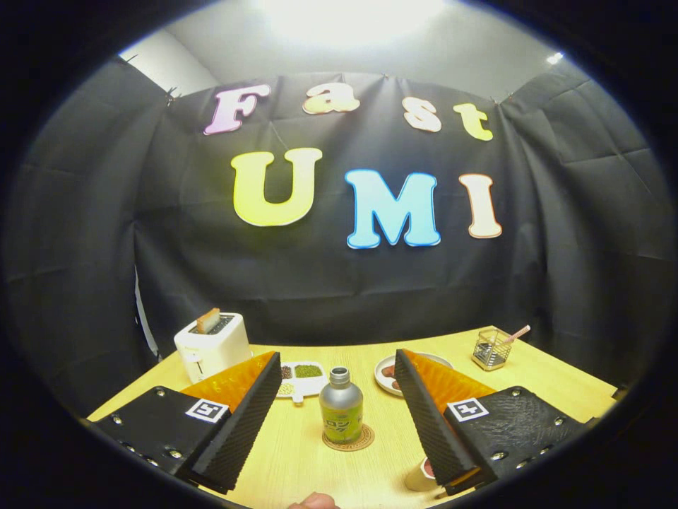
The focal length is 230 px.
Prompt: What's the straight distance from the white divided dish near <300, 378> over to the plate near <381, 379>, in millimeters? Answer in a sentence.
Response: The white divided dish near <300, 378> and the plate near <381, 379> are 191 mm apart.

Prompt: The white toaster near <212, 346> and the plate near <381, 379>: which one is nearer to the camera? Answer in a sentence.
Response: Between the white toaster near <212, 346> and the plate near <381, 379>, the one that comes first in depth is the white toaster.

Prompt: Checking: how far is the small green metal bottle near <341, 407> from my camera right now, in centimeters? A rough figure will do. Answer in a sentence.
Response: The camera is separated from the small green metal bottle near <341, 407> by 22 cm.

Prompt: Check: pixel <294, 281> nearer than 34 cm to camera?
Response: no

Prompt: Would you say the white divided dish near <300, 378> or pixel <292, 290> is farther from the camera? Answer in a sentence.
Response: Of the white divided dish near <300, 378> and pixel <292, 290>, the one farther from the camera is pixel <292, 290>.

